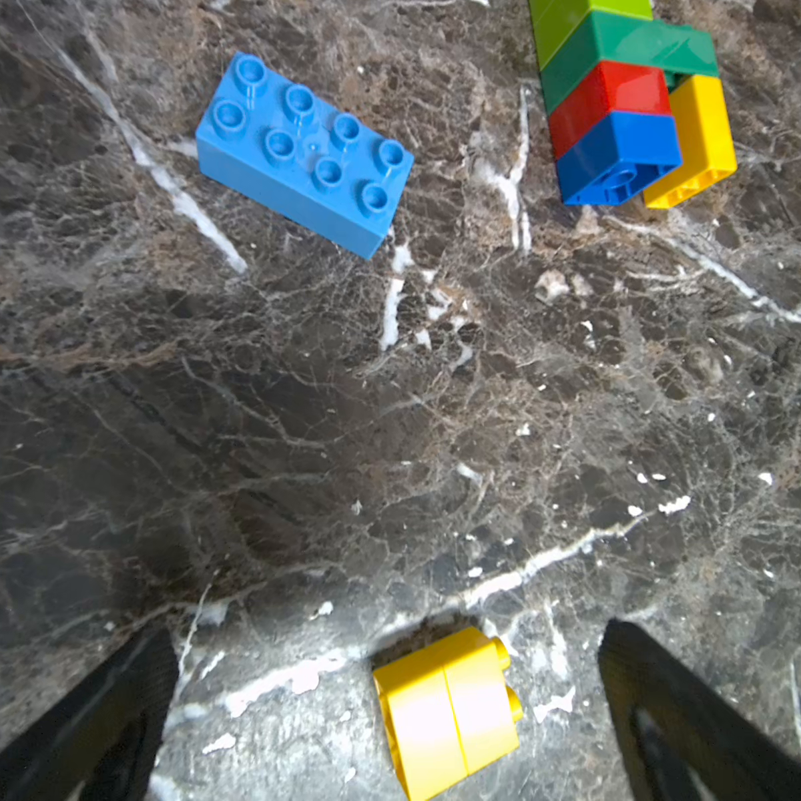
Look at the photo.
- How far to go forward till I'm level with the loose yellow brick at (448, 711) in metres?
- 0.019 metres
- Please report the distance between the fingertips and the blue eight-stud brick at (302, 151). Report lengths in metres.
- 0.132 metres
- Operator question: is the loose yellow brick at (448, 711) to the gripper's left in this view? Reply YES or NO.
- NO
